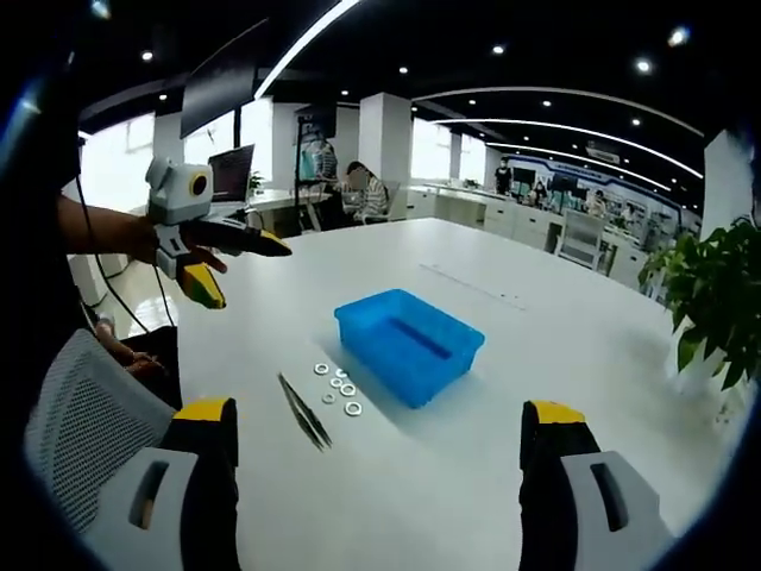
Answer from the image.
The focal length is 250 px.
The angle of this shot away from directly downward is 64°.
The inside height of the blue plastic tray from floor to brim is 52 mm.
